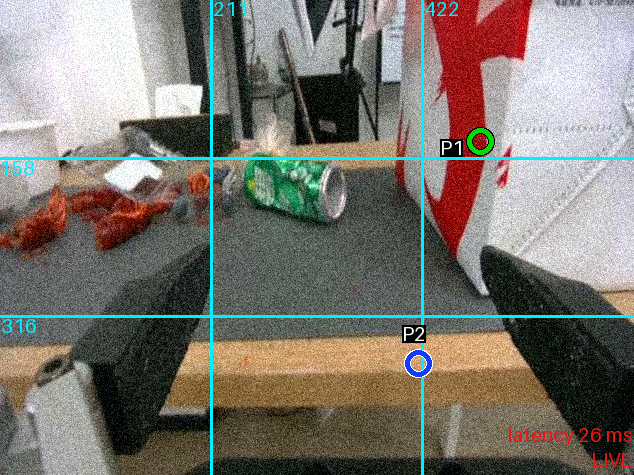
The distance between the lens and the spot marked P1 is 0.242 m.
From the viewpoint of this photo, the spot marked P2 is 0.208 m away.
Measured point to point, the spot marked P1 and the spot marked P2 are 0.134 m apart.
